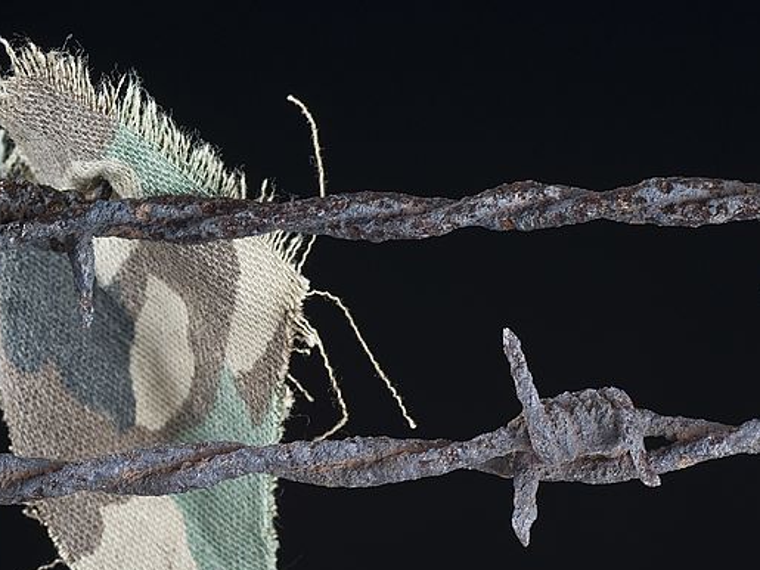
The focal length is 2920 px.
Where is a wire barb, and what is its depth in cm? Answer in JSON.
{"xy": [570, 434], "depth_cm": 34.0}
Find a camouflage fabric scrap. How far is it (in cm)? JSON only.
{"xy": [152, 395], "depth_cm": 41.0}
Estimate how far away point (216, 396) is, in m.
0.412
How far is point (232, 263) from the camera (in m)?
0.408
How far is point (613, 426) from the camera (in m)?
0.341
